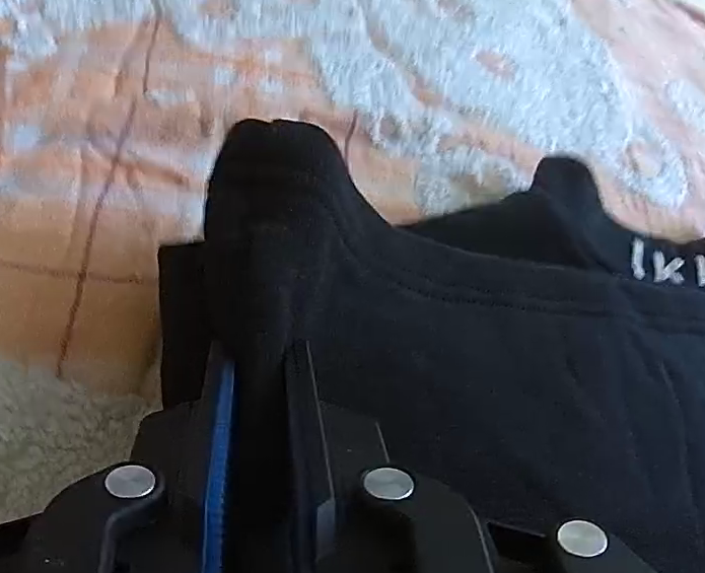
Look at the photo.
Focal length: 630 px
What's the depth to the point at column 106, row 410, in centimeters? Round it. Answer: 14 cm.
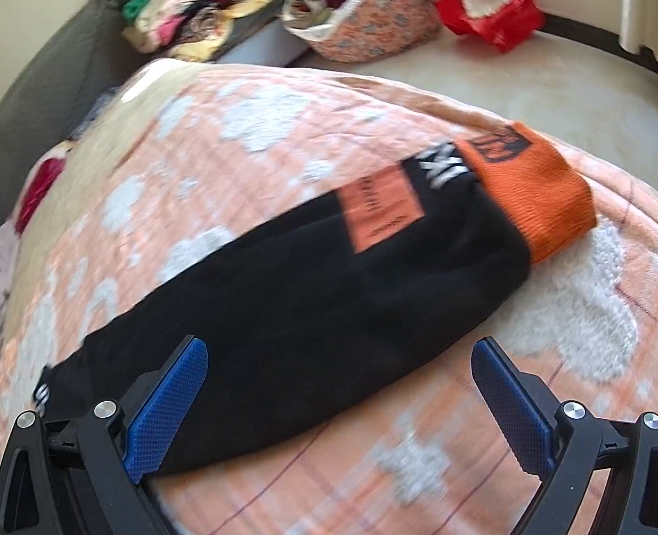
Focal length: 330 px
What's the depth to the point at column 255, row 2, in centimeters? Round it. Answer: 109 cm.
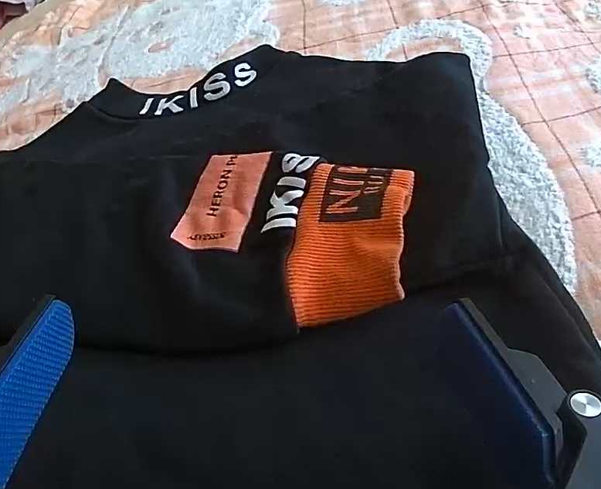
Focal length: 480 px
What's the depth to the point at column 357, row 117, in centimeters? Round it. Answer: 29 cm.
